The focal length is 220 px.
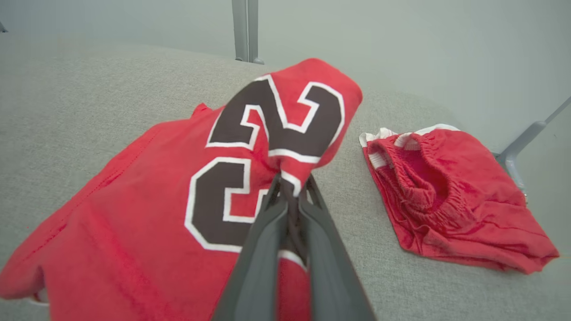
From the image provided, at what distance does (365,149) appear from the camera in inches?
10.55

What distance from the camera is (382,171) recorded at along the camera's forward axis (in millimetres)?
233

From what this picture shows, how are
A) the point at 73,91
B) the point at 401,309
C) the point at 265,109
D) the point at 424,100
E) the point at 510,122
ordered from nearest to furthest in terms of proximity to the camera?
1. the point at 265,109
2. the point at 401,309
3. the point at 73,91
4. the point at 424,100
5. the point at 510,122

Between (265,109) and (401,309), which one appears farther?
(401,309)

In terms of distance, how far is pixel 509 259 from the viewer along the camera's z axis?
17.0cm

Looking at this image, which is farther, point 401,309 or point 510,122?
point 510,122

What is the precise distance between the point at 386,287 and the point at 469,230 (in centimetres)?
8.6

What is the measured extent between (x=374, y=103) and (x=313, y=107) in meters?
0.300

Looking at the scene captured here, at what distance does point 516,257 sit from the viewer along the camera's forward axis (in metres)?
0.172

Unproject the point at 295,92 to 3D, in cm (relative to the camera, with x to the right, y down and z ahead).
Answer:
(0.5, -3.2, 10.7)

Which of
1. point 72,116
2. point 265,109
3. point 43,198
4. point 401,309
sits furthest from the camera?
point 72,116

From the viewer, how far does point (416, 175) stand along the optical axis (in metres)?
0.205

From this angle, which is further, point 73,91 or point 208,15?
point 208,15

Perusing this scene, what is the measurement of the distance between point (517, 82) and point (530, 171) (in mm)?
386

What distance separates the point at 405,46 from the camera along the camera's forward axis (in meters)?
0.613

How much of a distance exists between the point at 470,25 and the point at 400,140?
1.871ft

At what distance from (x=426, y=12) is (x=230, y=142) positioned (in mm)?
689

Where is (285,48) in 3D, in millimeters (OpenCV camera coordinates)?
(2, -344, 683)

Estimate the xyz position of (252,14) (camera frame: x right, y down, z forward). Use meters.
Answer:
(-0.094, -0.420, 0.634)

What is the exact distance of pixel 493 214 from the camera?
0.188 meters

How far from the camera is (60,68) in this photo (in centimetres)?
33.1

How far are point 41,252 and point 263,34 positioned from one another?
2.285 feet

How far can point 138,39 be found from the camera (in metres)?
0.736
